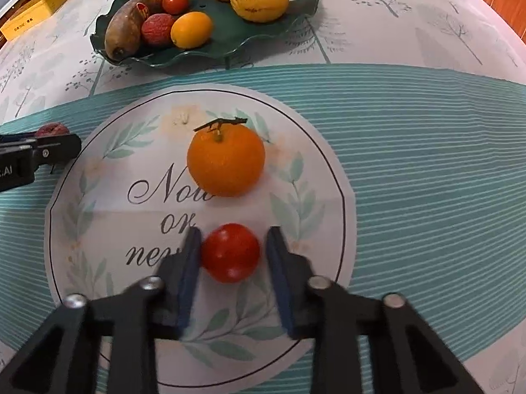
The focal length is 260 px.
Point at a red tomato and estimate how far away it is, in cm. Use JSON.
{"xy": [231, 250], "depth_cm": 10.8}
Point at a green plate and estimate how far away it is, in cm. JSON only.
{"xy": [233, 32], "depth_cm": 20.6}
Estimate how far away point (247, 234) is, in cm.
11.5
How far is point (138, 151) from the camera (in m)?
0.167
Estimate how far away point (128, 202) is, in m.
0.150
